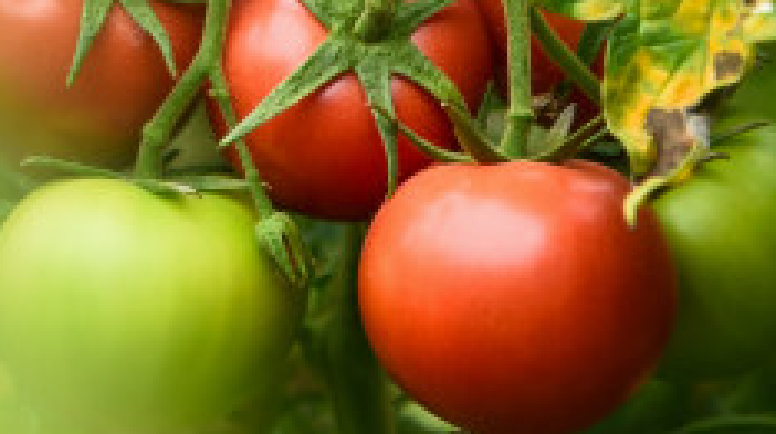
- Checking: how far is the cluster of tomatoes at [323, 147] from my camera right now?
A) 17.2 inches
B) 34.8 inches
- B
